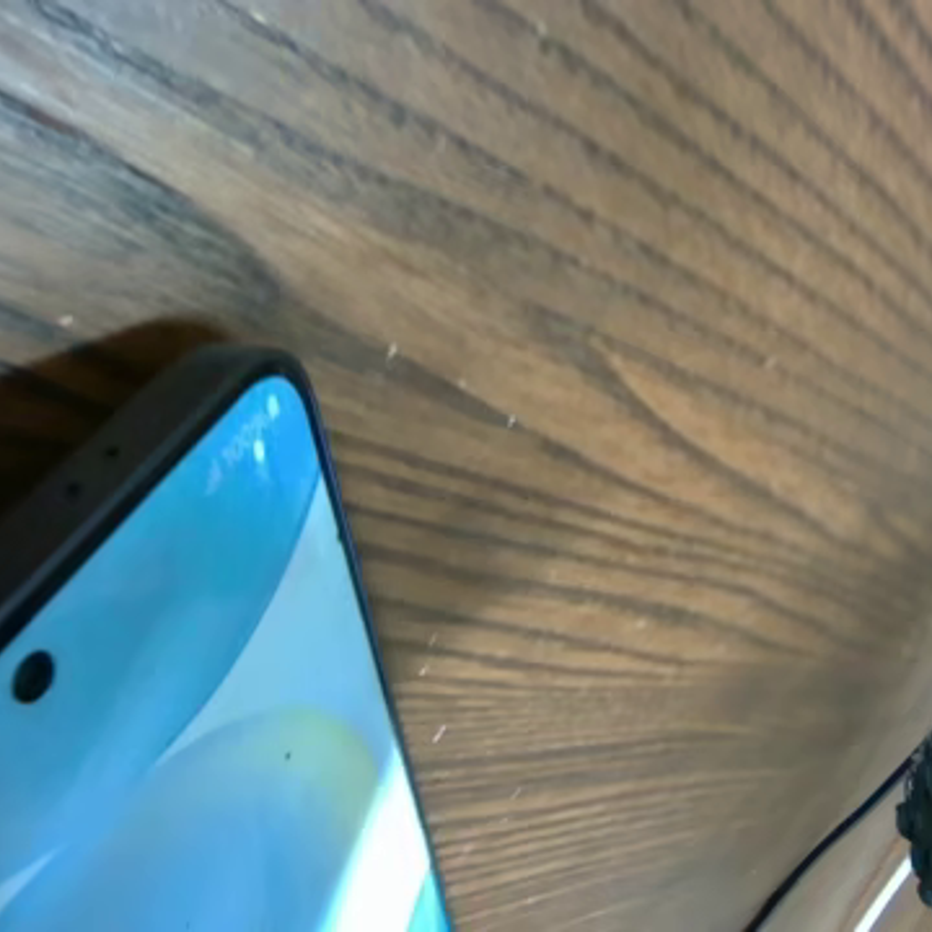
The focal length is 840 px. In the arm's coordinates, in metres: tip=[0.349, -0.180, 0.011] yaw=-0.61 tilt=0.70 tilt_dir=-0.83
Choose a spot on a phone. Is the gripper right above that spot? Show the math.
Phone: at (128, 767)
Going straight down, the gripper lands at: (376, 610)
Error right in the picture ≈ -0.036 m
Error up in the picture ≈ 0.018 m, ignoring height (the point only appears below the landing spot because of the viewpoint)
Picture right, in the arm's axes = (cos(yaw), sin(yaw)) = (cos(-0.61), sin(-0.61)) = (0.820, -0.573)
Picture up, in the arm's axes = (-sin(yaw), cos(yaw)) = (0.573, 0.820)
Move = error right × picture right + error up × picture up = -0.036 × (0.820, -0.573) + 0.018 × (0.573, 0.820) = (-0.019, 0.035) m
Goal = tip + move = (0.349, -0.180) + (-0.019, 0.035) = (0.330, -0.145) m
Length of the move = √((-0.019)² + 0.035²) = 0.040 m
Lined up (within 0.02 m)? 0.040 ≥ 0.02, so no
